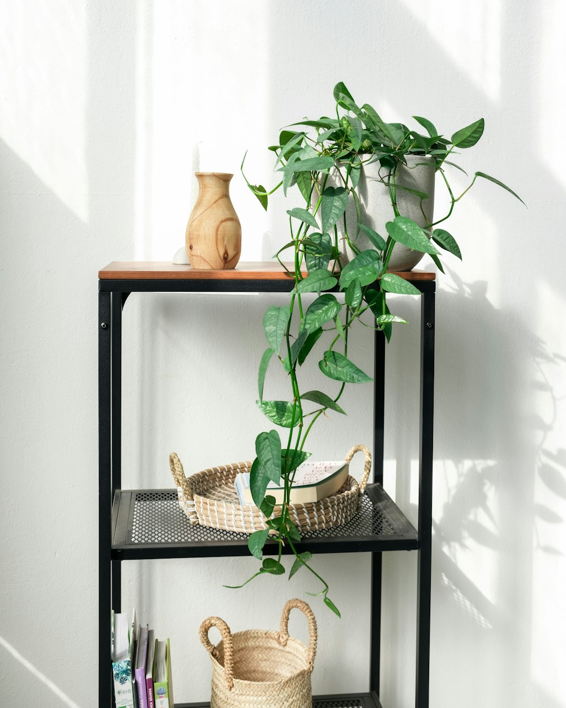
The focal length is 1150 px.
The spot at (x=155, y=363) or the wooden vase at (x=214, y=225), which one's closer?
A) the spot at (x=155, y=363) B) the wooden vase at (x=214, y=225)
B
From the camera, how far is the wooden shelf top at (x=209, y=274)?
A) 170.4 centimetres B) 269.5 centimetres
A
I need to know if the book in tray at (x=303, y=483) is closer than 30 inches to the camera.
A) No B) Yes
A
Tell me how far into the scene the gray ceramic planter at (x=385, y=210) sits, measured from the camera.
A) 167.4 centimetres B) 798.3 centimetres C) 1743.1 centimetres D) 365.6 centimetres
A
